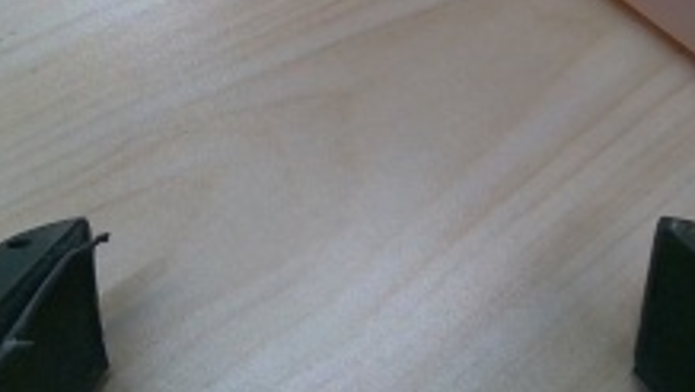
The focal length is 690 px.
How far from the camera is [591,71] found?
133mm

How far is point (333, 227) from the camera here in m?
0.11

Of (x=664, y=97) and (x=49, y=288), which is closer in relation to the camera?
(x=49, y=288)

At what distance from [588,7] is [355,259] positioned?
0.241 feet

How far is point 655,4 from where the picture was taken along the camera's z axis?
13.5 centimetres

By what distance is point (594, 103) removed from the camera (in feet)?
0.42

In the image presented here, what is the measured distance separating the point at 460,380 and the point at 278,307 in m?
0.03

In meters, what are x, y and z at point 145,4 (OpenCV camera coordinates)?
(-0.040, -0.038, 0.135)

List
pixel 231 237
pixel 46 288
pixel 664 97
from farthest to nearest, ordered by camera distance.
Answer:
pixel 664 97, pixel 231 237, pixel 46 288

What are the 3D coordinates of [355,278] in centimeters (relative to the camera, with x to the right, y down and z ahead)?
(0.1, 1.3, 10.9)

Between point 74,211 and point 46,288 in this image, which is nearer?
point 46,288

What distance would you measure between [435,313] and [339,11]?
6.4cm

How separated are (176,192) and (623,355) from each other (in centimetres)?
7.4

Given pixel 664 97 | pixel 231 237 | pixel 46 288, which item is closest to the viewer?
pixel 46 288

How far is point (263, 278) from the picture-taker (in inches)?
4.25

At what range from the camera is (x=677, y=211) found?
11.9 cm

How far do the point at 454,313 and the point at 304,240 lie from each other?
0.03 m

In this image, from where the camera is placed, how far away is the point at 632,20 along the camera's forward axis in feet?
0.46

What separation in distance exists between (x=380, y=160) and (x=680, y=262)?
0.169 feet

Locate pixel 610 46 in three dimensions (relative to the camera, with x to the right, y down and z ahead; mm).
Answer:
(50, -29, 137)

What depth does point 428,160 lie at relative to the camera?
0.12 meters

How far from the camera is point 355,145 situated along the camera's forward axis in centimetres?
12.2
